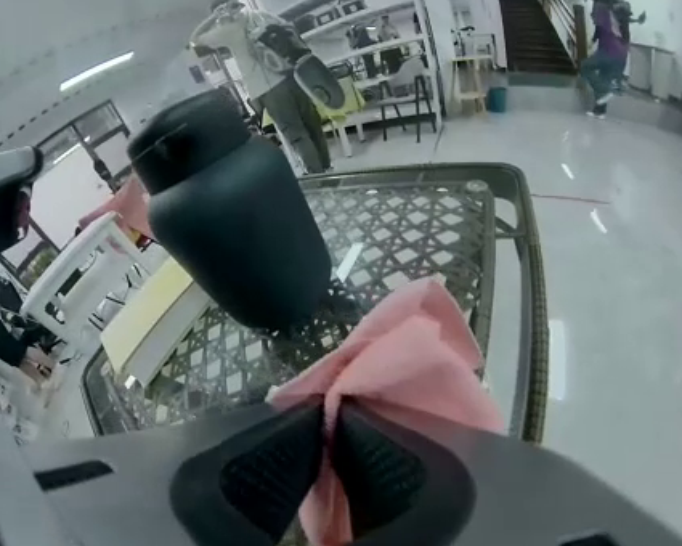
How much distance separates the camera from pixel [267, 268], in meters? 0.197 m
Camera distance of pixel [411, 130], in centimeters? 252.3 cm
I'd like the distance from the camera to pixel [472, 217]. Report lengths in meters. 0.299 m
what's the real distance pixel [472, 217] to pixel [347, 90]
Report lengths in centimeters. 267.6 cm
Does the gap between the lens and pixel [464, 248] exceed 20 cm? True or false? true
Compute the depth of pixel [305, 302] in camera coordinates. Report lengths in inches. 9.4 in
